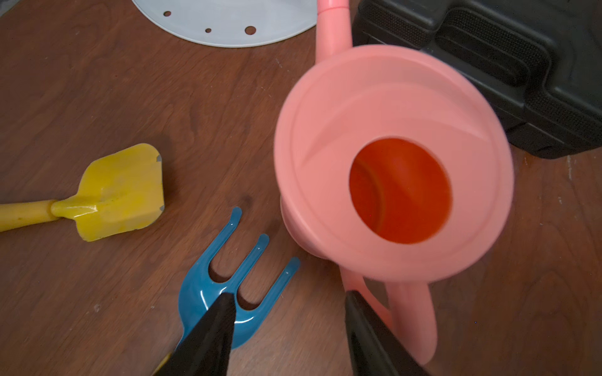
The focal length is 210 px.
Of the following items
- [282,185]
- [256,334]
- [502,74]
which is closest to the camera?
[282,185]

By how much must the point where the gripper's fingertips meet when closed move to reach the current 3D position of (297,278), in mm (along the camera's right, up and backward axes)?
(4, -24, -88)

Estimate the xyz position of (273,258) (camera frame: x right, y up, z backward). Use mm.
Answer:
(-17, -60, -186)

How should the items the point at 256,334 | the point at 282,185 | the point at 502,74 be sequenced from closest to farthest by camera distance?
1. the point at 282,185
2. the point at 256,334
3. the point at 502,74

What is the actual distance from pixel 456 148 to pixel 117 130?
0.274m

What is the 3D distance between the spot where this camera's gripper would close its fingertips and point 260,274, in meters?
0.094

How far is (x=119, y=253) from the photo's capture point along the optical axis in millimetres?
184

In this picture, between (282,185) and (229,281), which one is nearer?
(282,185)

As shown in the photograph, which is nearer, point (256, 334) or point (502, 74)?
point (256, 334)

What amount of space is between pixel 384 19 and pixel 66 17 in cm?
35.2

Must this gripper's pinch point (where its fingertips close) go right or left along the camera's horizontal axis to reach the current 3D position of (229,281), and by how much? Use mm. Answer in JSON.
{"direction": "left", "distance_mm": 53}

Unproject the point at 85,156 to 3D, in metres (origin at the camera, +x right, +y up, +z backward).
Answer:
(-0.201, 0.026, -0.204)

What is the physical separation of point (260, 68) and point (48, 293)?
0.271m

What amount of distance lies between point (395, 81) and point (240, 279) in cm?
17.0

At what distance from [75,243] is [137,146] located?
3.79 inches

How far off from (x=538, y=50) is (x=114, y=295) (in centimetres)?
39.8

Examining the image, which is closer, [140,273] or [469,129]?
[469,129]

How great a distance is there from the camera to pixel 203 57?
23.5cm

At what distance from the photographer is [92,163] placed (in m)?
0.188

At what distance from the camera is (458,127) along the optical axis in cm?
7.5

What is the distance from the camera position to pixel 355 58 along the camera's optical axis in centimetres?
7.4

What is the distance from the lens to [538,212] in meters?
0.202

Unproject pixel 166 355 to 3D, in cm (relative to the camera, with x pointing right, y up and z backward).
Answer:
(-9.9, -12.5, -16.7)

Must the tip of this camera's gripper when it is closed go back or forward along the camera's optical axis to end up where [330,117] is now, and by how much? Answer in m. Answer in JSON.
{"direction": "back", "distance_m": 0.023}

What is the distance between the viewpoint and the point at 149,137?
0.691 feet

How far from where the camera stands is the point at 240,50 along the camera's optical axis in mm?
238

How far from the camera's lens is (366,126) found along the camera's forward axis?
74 millimetres
